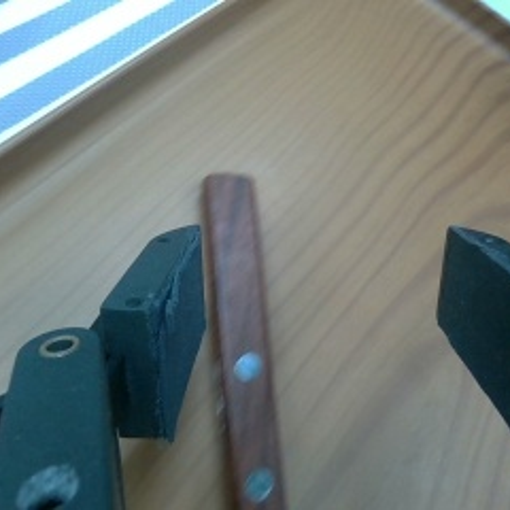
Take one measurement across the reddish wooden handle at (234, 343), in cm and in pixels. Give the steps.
Actual size ≈ 1.5 cm
Endpoints: (214, 345), (269, 340)
Size in pixels = √((269 - 214)² + (345 - 340)²) = 55 px
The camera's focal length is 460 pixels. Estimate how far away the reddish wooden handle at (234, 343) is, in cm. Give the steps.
Distance from the camera = focal length · actual size / size in pixels = 460 · 1.5 / 55 = 12.5 cm
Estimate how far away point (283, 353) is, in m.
0.13
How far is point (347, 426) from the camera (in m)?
0.13
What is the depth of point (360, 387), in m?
0.14
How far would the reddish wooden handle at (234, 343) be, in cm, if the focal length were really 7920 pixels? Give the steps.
Distance from the camera = focal length · actual size / size in pixels = 7920 · 1.5 / 55 = 216.0 cm
